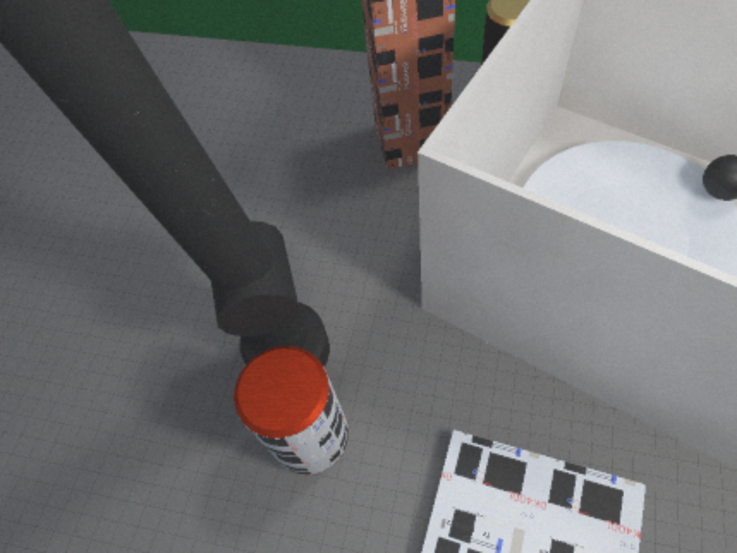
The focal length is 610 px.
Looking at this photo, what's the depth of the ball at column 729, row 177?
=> 55 centimetres
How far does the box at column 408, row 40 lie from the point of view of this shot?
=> 52 centimetres
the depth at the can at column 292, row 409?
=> 41 centimetres
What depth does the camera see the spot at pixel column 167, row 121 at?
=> 29 centimetres
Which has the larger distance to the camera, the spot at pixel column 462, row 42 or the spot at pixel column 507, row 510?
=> The spot at pixel column 462, row 42
